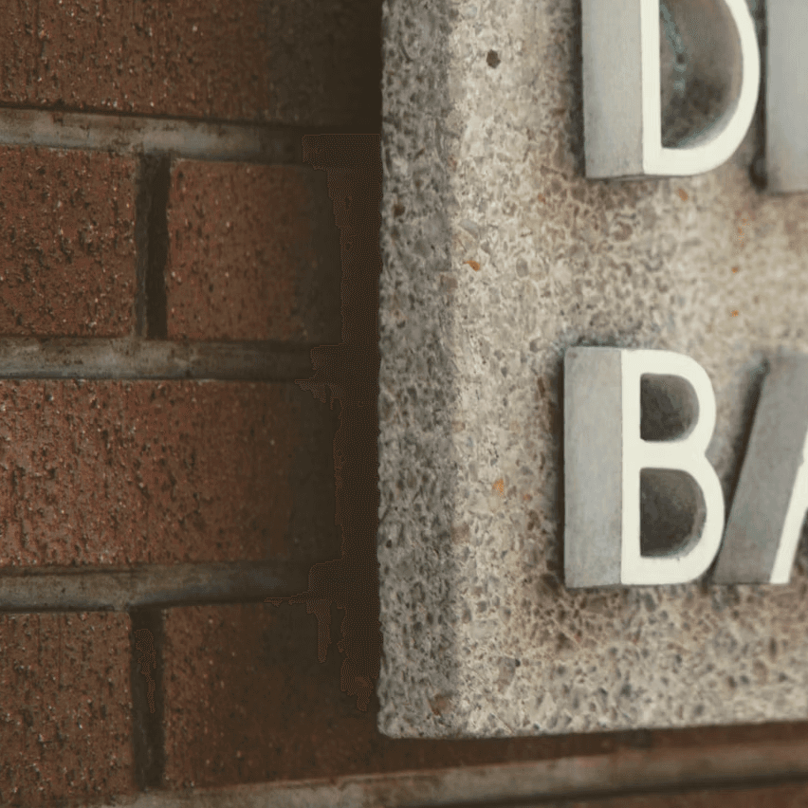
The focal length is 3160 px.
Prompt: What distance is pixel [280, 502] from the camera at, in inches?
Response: About 38.2 inches.

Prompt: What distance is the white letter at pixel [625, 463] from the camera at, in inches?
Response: About 37.9 inches.

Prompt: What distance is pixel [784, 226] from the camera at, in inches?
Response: About 40.5 inches.

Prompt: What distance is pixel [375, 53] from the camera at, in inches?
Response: About 39.2 inches.

